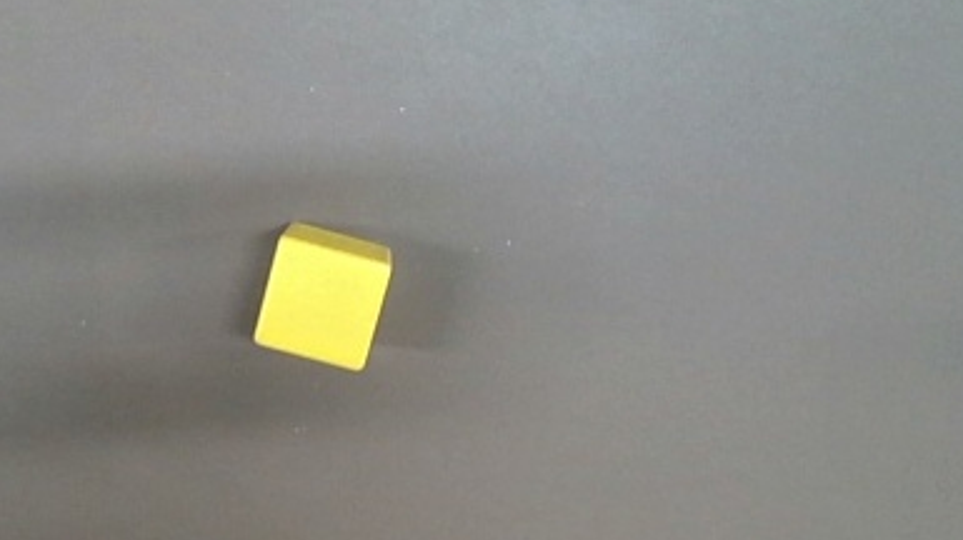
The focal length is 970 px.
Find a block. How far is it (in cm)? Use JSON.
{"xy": [331, 278], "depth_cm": 41.8}
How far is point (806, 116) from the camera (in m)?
0.447
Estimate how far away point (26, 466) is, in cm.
49.1
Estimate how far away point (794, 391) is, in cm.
47.2
